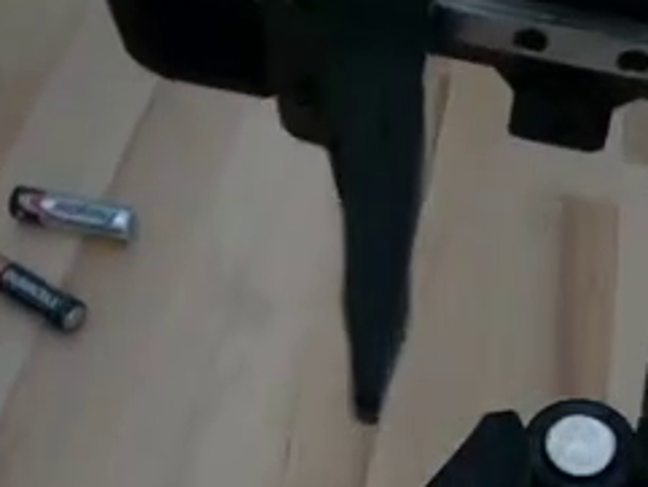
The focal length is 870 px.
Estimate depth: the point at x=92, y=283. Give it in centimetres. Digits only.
38
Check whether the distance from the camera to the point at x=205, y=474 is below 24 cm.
no
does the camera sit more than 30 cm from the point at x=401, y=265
no
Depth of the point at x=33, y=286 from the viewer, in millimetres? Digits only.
364
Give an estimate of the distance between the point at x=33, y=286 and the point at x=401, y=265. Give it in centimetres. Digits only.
26
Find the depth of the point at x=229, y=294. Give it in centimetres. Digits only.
38
